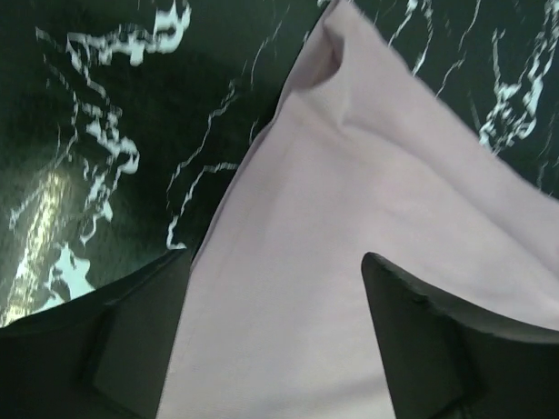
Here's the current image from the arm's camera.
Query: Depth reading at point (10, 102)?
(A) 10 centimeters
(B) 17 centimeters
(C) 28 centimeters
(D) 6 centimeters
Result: (B)
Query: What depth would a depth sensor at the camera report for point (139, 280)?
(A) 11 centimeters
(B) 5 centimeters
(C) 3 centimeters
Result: (A)
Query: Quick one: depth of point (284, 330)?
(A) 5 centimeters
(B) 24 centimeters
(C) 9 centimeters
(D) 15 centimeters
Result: (B)
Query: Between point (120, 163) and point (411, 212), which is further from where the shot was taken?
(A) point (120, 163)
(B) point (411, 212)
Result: (B)
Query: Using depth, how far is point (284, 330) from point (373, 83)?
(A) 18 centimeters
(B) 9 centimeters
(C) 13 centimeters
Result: (A)
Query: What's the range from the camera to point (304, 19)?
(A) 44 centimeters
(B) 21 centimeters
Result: (B)
